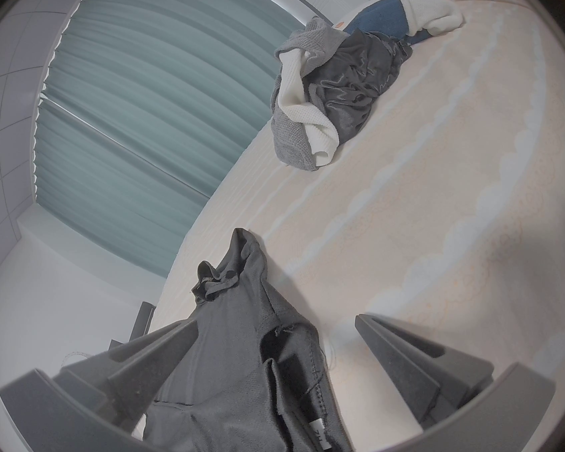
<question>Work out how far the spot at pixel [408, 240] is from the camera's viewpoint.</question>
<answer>9.3 cm</answer>
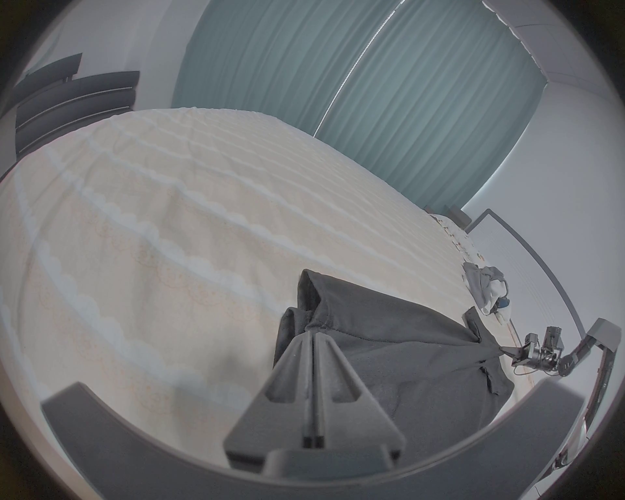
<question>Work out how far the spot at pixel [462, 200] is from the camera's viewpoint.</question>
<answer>144.2 cm</answer>
